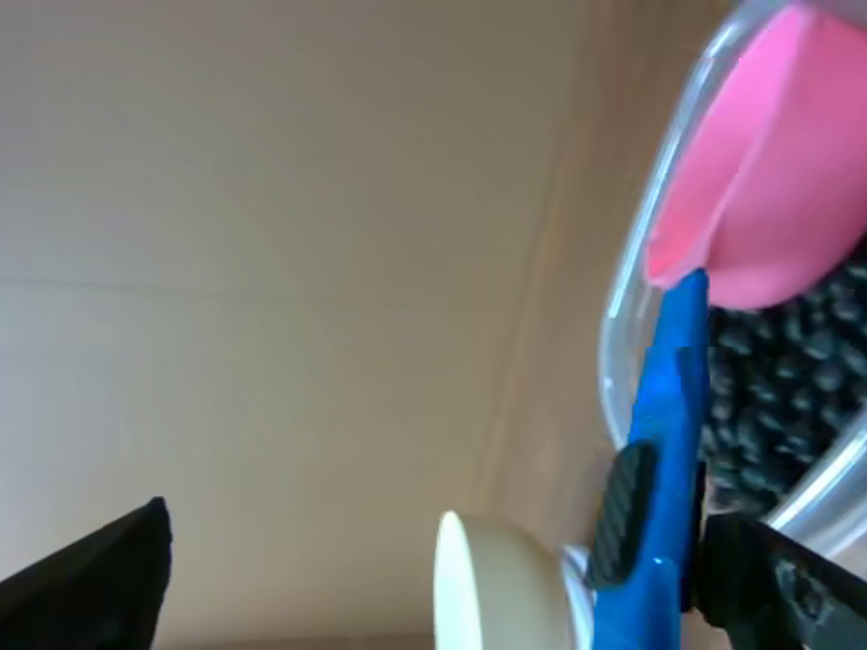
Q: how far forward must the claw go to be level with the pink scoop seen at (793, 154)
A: Roughly 60 millimeters.
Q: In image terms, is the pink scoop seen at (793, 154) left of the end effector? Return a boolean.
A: false
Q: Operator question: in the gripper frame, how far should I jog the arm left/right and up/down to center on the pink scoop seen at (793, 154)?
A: Right 76 millimeters, up 52 millimeters.
